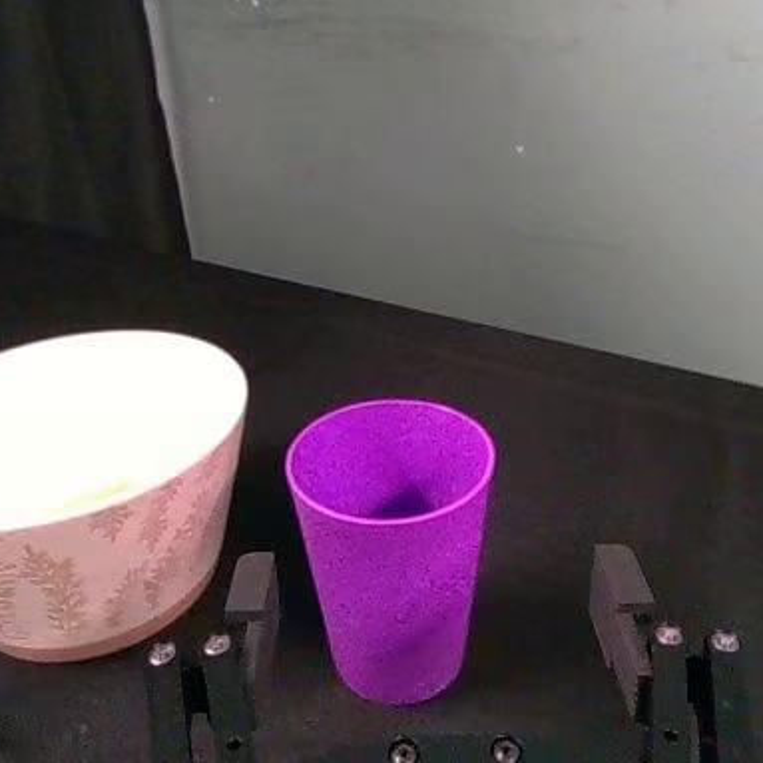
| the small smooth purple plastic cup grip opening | 53 mm |
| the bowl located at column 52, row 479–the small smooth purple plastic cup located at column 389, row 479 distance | 161 mm |
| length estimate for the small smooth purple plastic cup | 97 mm |
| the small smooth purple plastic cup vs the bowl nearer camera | the small smooth purple plastic cup |
